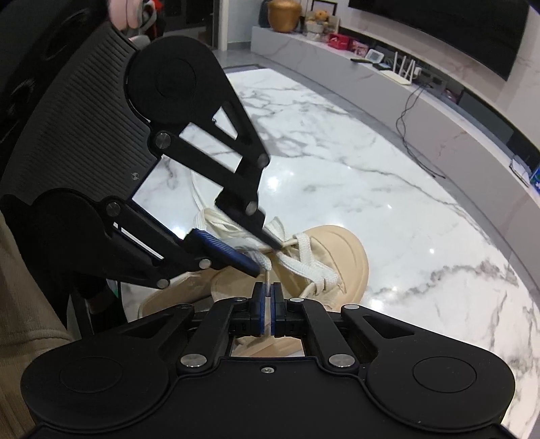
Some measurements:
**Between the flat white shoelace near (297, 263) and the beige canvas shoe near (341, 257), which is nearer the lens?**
the flat white shoelace

